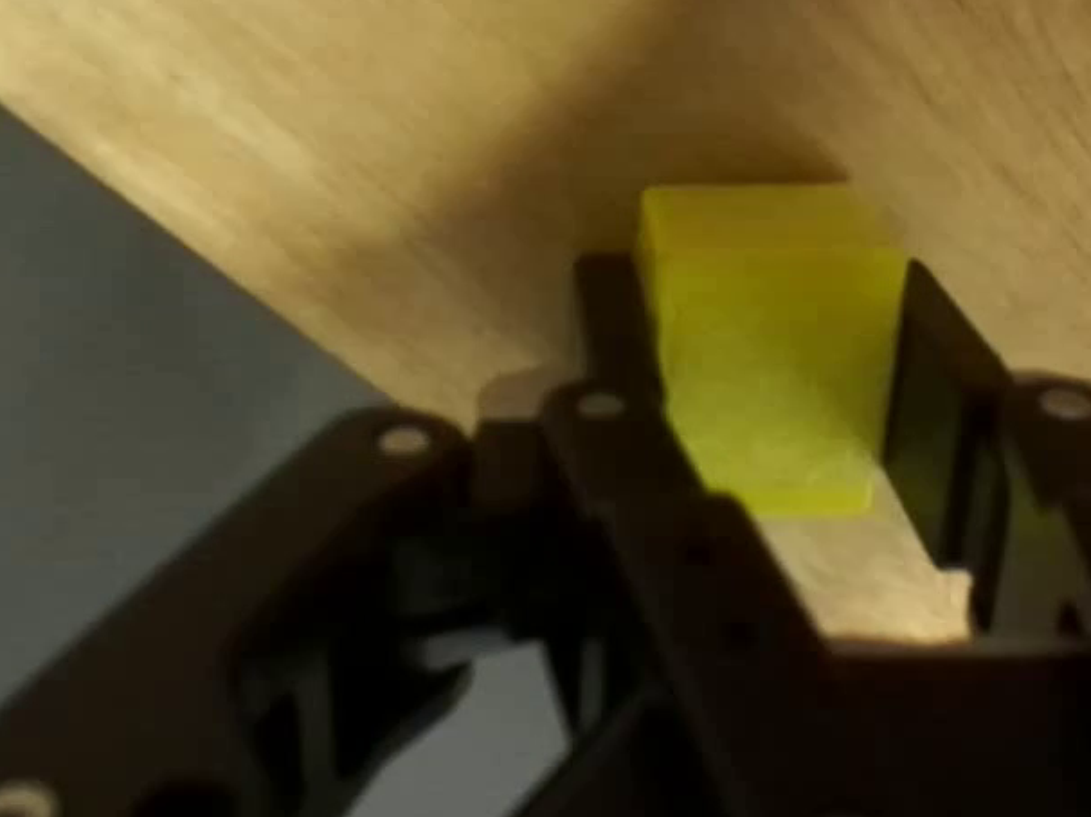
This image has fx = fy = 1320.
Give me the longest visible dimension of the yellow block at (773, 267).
3.9 cm
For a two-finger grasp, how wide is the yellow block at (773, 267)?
2.7 cm
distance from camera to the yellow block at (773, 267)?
14.4 cm
